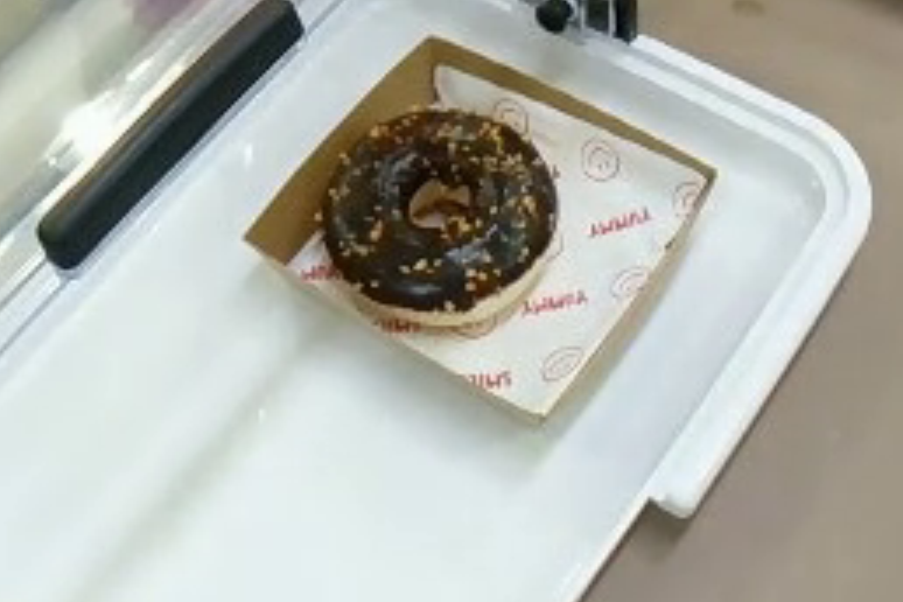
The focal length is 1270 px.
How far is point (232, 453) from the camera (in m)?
0.484
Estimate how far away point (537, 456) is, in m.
0.460
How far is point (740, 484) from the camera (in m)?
0.444
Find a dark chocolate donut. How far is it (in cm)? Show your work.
Pixel: (439, 208)
Endpoints: (333, 174), (543, 252)
Size in pixels = sqrt((543 - 333)^2 + (252 - 174)^2) = 224 px
Physical size: about 9.0 cm
Distance from the camera = focal length * physical size / size in pixels = 1270 * 9.0 / 224 = 51.0 cm
